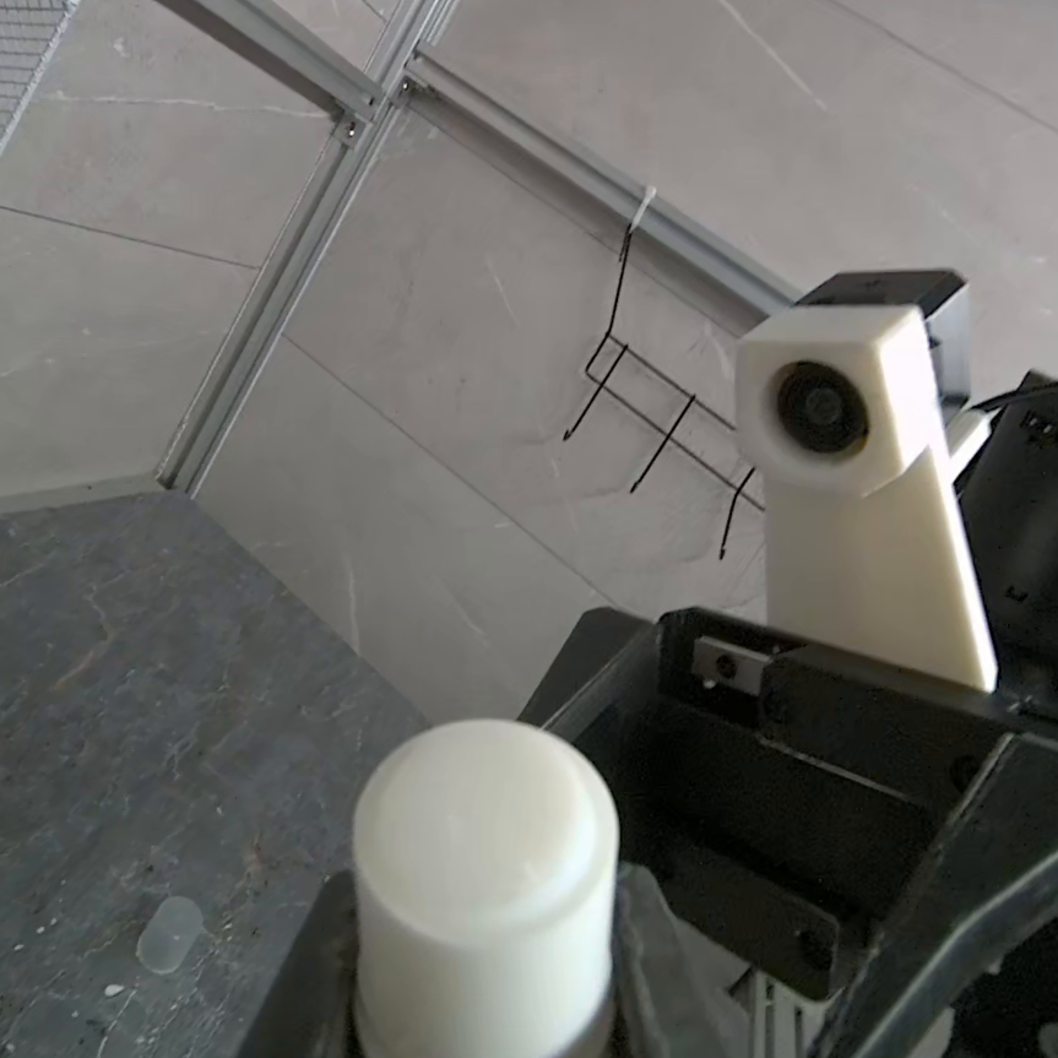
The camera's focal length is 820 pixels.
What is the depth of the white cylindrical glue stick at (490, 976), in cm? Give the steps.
Real span ≈ 2.1 cm
Edges: (358, 976), (609, 976)
Span in pixels = 609 - 358 = 251 px
Distance = focal length × real span / span in pixels = 820 × 2.1 / 251 = 6.9 cm
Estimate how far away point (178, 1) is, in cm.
57.6
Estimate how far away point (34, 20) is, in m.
0.381
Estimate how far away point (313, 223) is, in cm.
82.8
